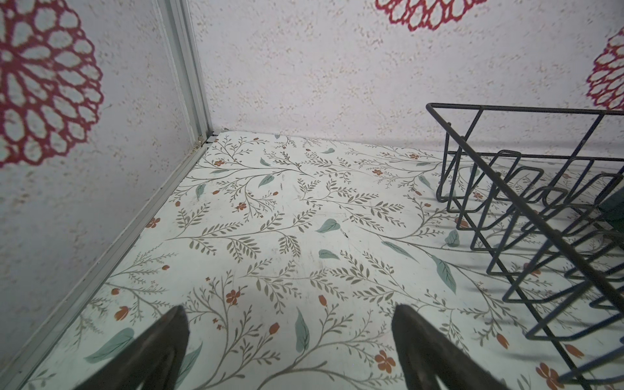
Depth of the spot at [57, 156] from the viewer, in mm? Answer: That's 223 mm.
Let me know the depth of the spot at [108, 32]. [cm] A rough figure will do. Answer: It's 26 cm away.
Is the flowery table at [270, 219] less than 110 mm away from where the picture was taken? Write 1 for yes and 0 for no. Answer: 0
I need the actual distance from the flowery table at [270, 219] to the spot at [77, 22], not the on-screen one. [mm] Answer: ~280 mm
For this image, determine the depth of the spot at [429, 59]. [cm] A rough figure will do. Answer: I'd say 34 cm.
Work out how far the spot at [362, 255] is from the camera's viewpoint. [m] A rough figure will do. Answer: Somewhere near 0.23 m.
